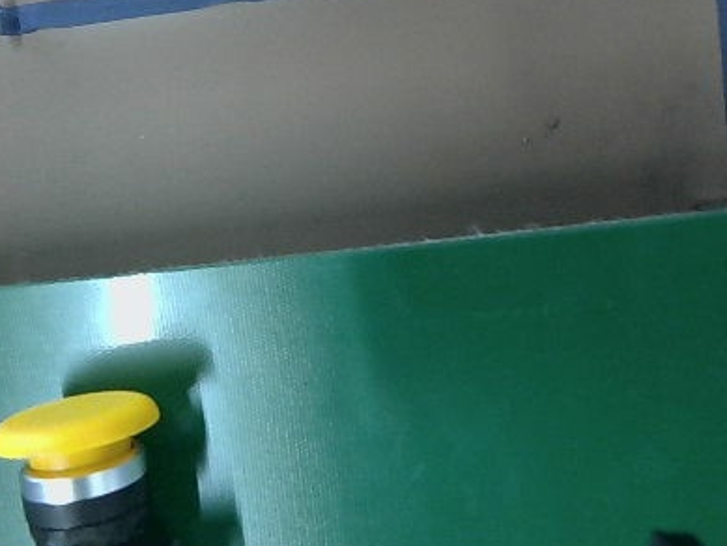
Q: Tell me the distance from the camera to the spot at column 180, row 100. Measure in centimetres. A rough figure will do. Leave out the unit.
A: 29
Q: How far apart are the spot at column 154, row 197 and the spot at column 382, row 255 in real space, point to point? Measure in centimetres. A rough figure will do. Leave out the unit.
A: 11
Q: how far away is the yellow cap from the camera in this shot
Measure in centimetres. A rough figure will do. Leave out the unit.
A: 20
